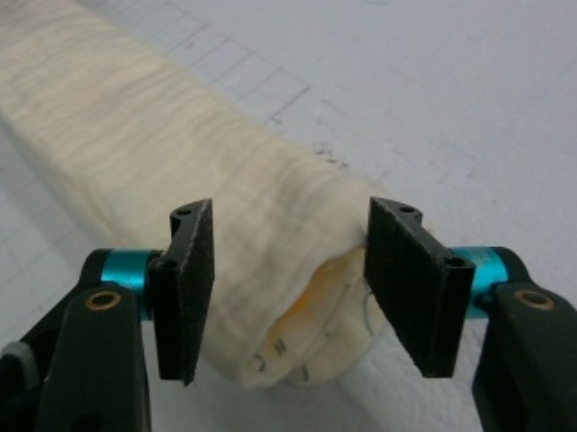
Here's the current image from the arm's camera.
<question>How far does the camera sit from point 265,36? Use a full sentence.</question>
<answer>From the look of it, point 265,36 is 19.9 cm from the camera.</answer>
<question>If I'm looking through this camera, how far away is point 502,393? Use a full sentence.</question>
<answer>The estimated depth of point 502,393 from the camera is 6.5 cm.</answer>
<question>From the camera's viewpoint, is point 345,56 closer in than point 4,269? Answer yes or no.</question>
<answer>no</answer>
<question>Would you say point 47,227 sits under 9.4 cm away from the camera? Answer yes or no.</question>
<answer>no</answer>
